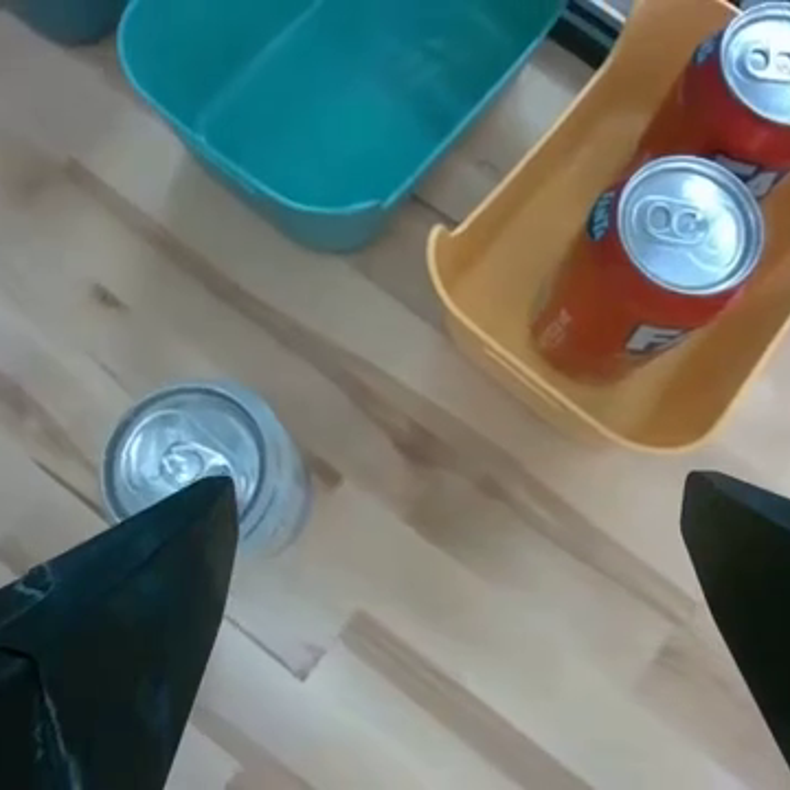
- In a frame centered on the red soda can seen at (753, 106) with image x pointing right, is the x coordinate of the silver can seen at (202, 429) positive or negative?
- negative
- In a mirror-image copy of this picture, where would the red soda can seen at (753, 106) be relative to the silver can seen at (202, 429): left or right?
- left
